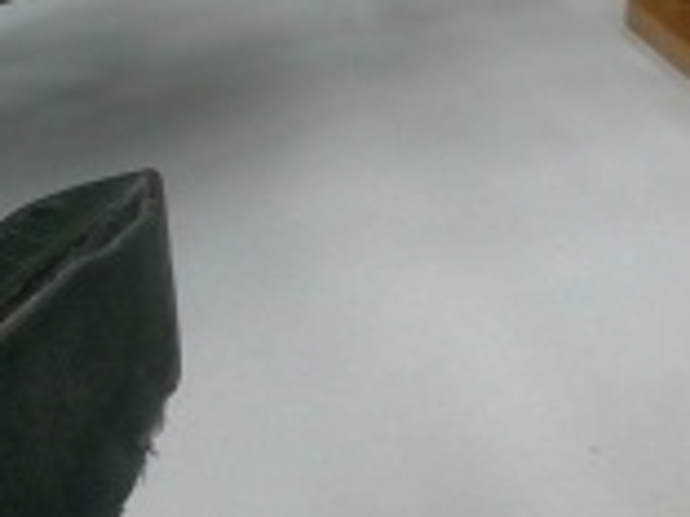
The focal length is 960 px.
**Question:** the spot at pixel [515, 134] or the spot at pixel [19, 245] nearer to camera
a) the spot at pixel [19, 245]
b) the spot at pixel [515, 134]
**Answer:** a

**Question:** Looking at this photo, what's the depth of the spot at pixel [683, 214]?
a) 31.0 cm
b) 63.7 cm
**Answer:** a

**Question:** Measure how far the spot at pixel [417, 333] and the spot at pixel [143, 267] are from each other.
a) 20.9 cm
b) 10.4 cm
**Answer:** a

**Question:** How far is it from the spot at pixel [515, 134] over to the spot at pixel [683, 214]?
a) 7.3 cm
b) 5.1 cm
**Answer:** a

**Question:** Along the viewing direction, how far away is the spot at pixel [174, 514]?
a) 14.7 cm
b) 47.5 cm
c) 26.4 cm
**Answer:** c

